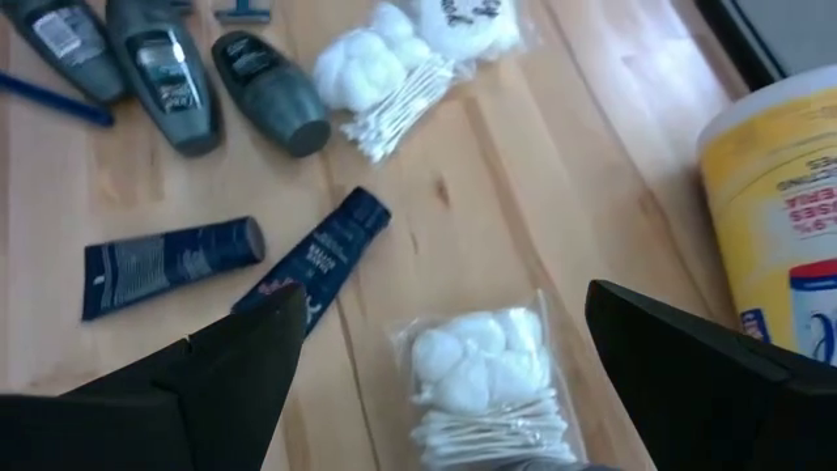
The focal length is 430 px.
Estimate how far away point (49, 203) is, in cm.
25.7
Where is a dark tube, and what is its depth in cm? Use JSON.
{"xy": [137, 267], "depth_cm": 23.6}
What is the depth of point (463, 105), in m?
0.312
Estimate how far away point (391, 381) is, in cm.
24.3
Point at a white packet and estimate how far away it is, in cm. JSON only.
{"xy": [478, 361], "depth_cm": 22.6}
